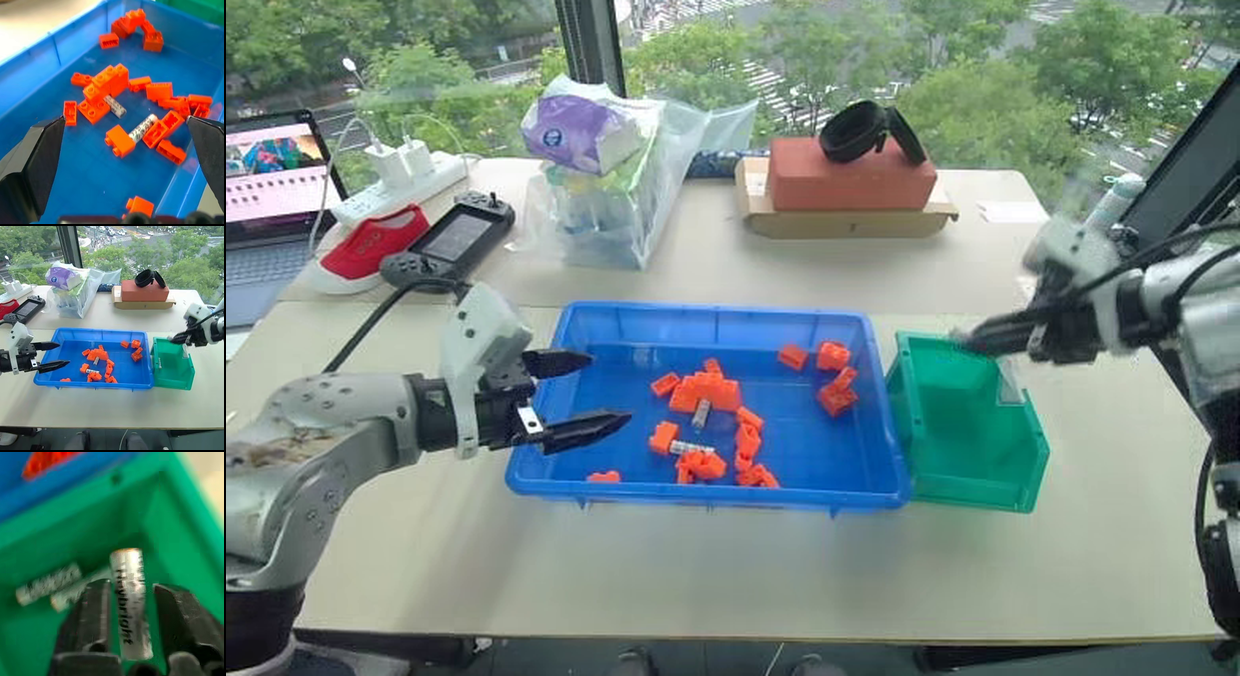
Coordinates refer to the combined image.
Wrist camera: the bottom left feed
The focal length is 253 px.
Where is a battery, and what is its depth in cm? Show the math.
Location: (130, 603)
Opposite edges: (117, 605), (145, 603)
Size in pixels = sqrt((145 - 117)^2 + (605 - 603)^2) = 28 px
Physical size: about 1.3 cm
Depth = focal length * physical size / size in pixels = 253 * 1.3 / 28 = 11.7 cm
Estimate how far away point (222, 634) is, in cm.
7.2
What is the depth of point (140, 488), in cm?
12.8
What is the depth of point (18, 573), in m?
0.155
